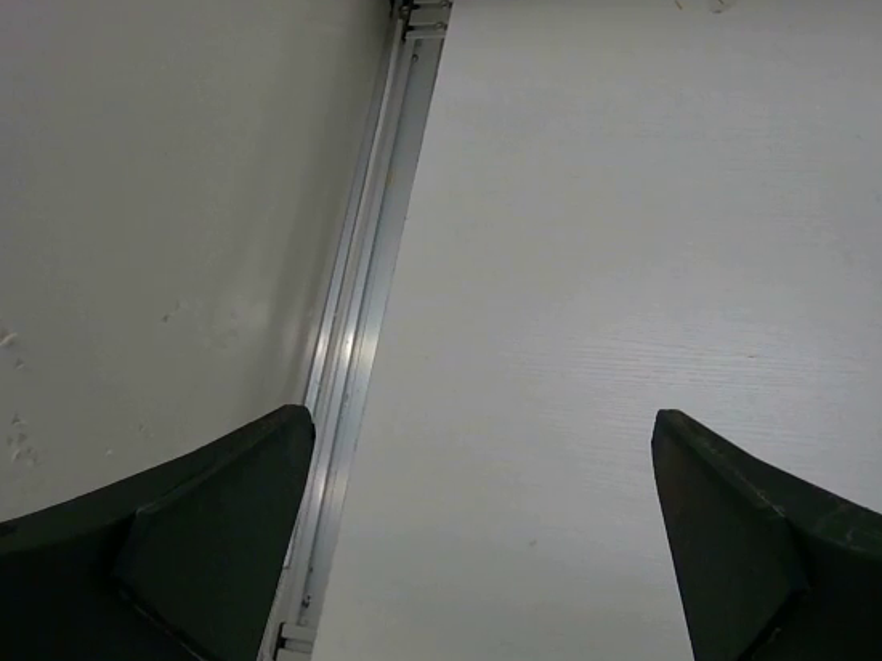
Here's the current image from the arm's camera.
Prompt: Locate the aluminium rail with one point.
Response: (361, 329)

